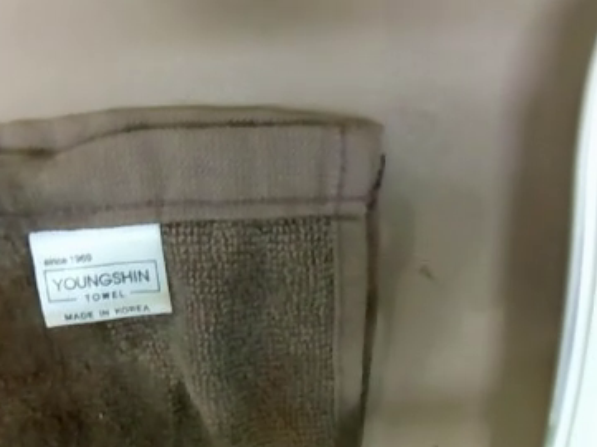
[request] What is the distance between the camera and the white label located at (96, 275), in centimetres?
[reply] ~13.8 cm
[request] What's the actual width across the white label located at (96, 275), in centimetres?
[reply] ~2.2 cm
